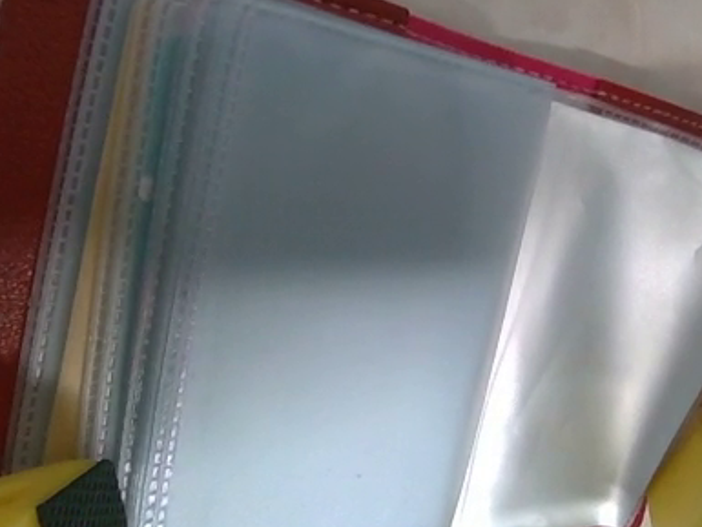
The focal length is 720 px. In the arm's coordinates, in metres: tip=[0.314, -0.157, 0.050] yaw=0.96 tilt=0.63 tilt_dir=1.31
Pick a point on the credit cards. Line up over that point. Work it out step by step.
Credit cards: pixel (121, 216)
Spot straight below the gripper: (353, 438)
Gap right in the image: about -0.029 m
Gap up in the image: about 0.037 m
Image right, in the arm's axes = (cos(yaw), sin(yaw)) = (cos(0.96), sin(0.96)) = (0.574, 0.819)
Image up, in the arm's axes = (-sin(yaw), cos(yaw)) = (-0.819, 0.574)
Move = gap right * image right + gap up * image up = -0.029 * (0.574, 0.819) + 0.037 * (-0.819, 0.574) = (-0.047, -0.003) m
Target = tip + move = (0.314, -0.157) + (-0.047, -0.003) = (0.267, -0.160) m
Length of the move = sqrt((-0.047)^2 + (-0.003)^2) = 0.047 m
Lined up to begin with (within 0.02 m)? 0.047 >= 0.02, so no
